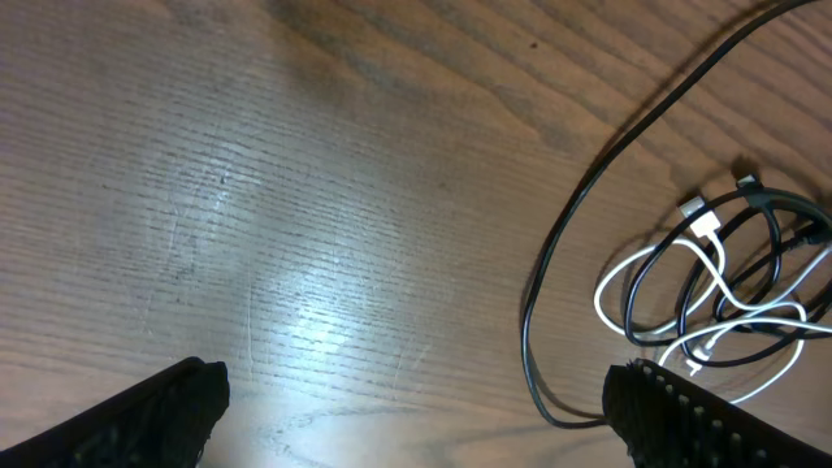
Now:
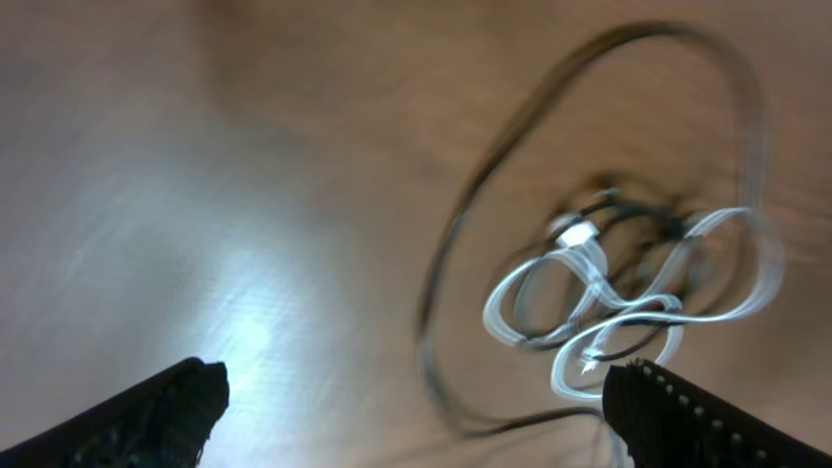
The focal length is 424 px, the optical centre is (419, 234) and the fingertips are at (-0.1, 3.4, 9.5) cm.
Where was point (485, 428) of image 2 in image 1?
[573, 421]
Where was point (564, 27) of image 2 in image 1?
out of view
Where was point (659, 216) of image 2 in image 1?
[806, 213]
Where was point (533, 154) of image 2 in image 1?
[670, 131]
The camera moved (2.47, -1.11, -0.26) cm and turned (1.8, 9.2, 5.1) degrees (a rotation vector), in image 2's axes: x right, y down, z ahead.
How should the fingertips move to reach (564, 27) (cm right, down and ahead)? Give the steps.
Match in image 1: out of view, so can't triangulate
Depth by eye: about 21.3 cm
Right of the camera: about 7.4 cm
Down from the camera: about -10.5 cm
From the fingertips = (right, down, depth) - fingertips = (7.4, -10.5, 21.3) - (-0.1, 3.4, 9.5) = (7.5, -13.9, 11.8) cm
Between the fingers? no
